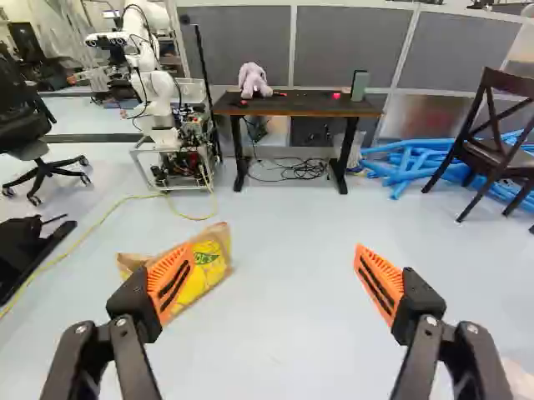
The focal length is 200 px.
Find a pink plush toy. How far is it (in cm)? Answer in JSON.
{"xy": [253, 78], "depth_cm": 140.0}
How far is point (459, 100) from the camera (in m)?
1.73
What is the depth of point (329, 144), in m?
2.00
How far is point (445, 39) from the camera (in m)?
1.46
